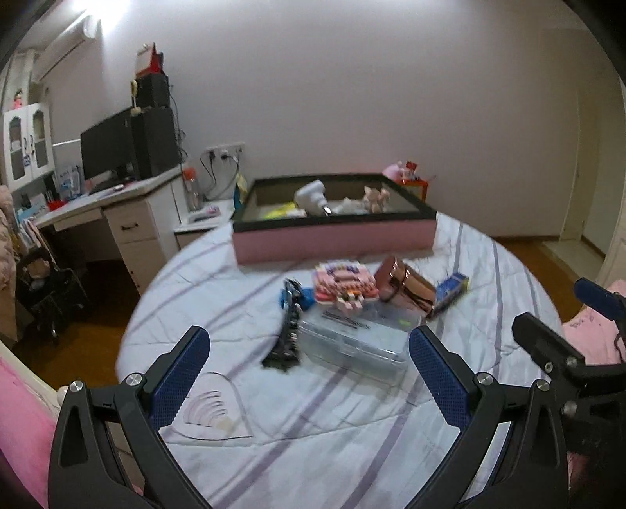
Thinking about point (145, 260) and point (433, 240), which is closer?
point (433, 240)

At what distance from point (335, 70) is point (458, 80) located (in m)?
0.852

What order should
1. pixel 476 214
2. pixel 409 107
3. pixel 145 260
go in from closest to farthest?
pixel 145 260, pixel 409 107, pixel 476 214

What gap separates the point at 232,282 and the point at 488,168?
1950 millimetres

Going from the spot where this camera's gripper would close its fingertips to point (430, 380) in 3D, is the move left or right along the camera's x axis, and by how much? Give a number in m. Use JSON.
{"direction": "right", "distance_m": 0.052}

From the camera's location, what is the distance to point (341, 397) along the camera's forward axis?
0.149 meters

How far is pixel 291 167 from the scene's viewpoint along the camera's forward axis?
52.85 inches

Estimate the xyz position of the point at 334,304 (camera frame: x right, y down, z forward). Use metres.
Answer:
(0.021, 0.035, 0.179)

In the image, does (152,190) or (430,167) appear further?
(430,167)

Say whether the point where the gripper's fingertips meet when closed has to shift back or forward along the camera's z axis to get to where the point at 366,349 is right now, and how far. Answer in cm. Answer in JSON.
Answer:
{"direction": "forward", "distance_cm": 2.3}

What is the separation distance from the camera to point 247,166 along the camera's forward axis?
51.93 inches

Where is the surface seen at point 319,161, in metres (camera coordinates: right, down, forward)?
(0.070, -0.558, 1.331)

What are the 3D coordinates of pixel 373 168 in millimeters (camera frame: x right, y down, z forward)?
(405, -540, 1363)

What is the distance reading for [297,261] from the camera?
1.003 ft

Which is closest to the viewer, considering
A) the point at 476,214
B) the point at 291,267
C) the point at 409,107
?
the point at 291,267

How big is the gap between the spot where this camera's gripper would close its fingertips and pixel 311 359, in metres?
0.068

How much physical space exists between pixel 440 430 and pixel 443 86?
5.672 ft

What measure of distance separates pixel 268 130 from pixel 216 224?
23.86 inches

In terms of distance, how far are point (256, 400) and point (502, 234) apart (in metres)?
2.366

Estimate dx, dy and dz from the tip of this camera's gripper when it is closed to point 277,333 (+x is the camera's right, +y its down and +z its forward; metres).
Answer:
(-0.026, 0.032, 0.073)

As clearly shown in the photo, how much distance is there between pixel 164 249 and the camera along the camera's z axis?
1.005 metres

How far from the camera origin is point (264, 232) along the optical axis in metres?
0.289

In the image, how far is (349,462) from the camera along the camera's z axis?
0.345ft

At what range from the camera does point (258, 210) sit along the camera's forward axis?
18.06 inches

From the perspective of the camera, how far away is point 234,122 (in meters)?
1.174

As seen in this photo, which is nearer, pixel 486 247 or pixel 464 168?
pixel 486 247

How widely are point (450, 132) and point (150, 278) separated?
2.009m
